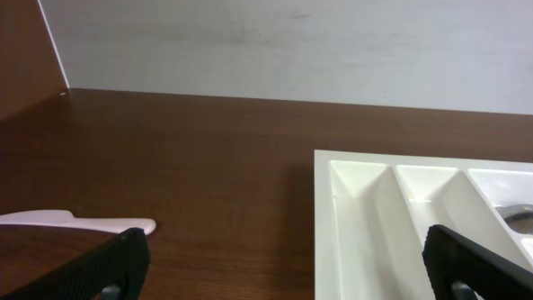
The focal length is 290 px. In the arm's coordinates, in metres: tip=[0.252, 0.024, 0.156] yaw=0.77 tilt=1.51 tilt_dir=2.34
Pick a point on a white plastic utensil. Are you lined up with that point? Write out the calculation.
White plastic utensil: pixel (50, 218)
Going straight down, the gripper lands: below the picture
Gap right in the picture ≈ -0.258 m
Gap up in the picture ≈ 0.168 m
Picture right, in the arm's axes = (cos(yaw), sin(yaw)) = (cos(0.77), sin(0.77)) = (0.718, 0.696)
Picture up, in the arm's axes = (-sin(yaw), cos(yaw)) = (-0.696, 0.718)
Move = gap right × picture right + gap up × picture up = -0.258 × (0.718, 0.696) + 0.168 × (-0.696, 0.718) = (-0.302, -0.059) m
New position = tip + move = (0.252, 0.024) + (-0.302, -0.059) = (-0.050, -0.035) m
Length of the move = √((-0.302)² + (-0.059)²) = 0.308 m
Lined up (within 0.02 m)? 0.308 ≥ 0.02, so no
